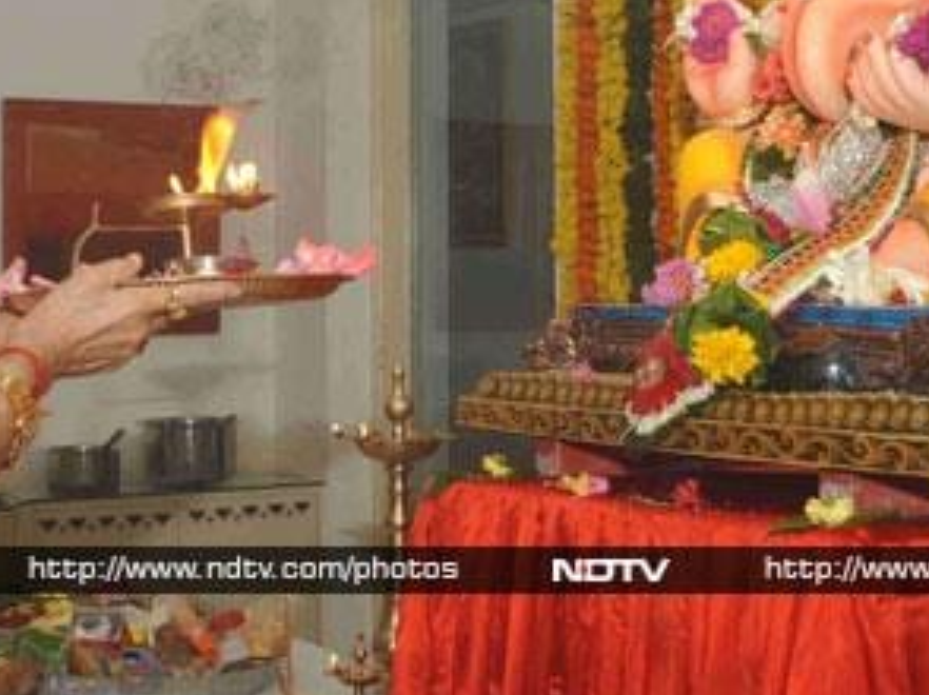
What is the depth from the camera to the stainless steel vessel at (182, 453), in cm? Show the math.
Edge pixels: (142, 452), (236, 452)
Real size parallel to the image plane ≈ 32.8 cm
Size in the image = 236 - 142 = 94 px
Focal length ≈ 1840 px
Depth = focal length · real size / size in the image = 1840 · 32.8 / 94 = 642.0 cm
